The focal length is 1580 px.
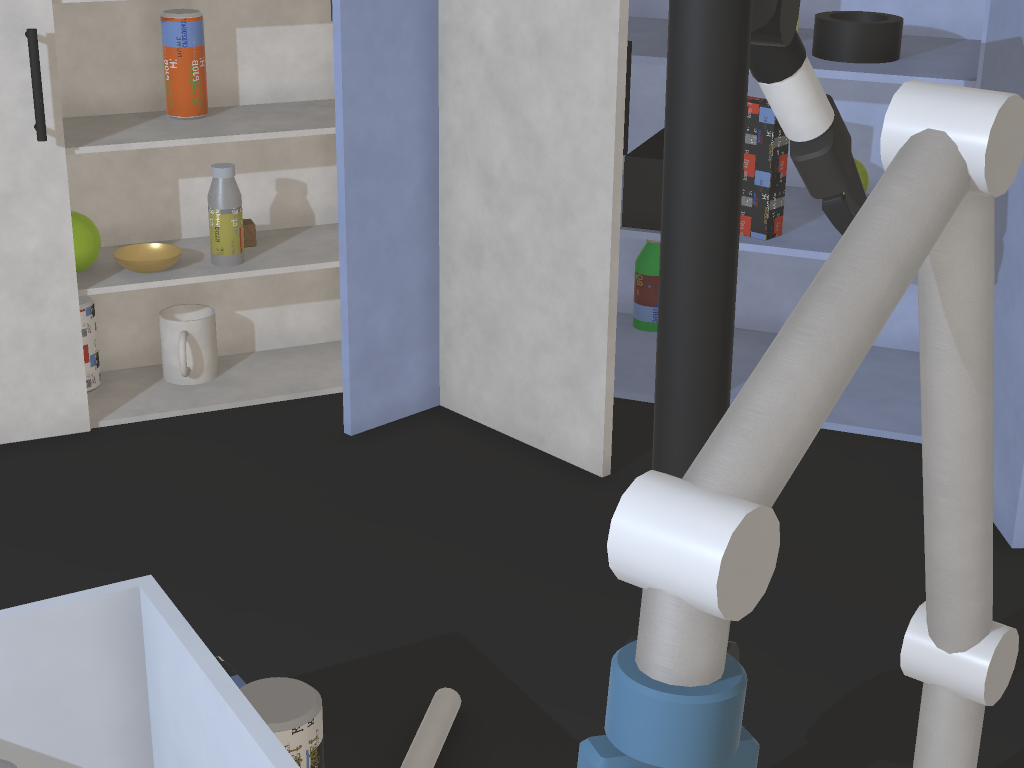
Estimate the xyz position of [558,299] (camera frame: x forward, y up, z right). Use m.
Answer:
(1.863, 0.099, 0.055)

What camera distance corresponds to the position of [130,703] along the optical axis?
119.5 cm

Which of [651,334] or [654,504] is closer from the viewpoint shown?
[654,504]

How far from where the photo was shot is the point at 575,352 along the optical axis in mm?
1863

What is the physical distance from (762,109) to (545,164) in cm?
31.2

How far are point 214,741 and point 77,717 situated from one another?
0.166m

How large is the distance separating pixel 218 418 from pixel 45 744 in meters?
0.900

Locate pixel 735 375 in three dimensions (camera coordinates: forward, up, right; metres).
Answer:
(2.184, 0.012, 0.308)

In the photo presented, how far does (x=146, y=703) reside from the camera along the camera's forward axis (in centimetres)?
120.2

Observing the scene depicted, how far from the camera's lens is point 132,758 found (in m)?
1.212

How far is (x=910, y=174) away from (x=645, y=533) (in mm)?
281

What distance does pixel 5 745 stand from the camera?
1153mm

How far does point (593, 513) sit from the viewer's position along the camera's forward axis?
179.4cm

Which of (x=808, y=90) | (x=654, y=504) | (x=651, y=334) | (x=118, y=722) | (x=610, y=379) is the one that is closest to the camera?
(x=654, y=504)

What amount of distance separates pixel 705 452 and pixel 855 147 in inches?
58.26

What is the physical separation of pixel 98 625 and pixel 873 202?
63.3 cm

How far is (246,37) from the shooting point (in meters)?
2.097

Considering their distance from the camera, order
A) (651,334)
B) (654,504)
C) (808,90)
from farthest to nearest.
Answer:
(651,334) > (808,90) > (654,504)

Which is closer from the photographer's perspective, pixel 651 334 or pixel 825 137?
pixel 825 137

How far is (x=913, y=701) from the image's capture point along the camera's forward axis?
1.439m

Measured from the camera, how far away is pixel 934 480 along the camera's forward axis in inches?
42.96

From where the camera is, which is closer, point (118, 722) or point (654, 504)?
point (654, 504)

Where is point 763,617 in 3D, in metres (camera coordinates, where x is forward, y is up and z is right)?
(1.579, -0.233, 0.251)
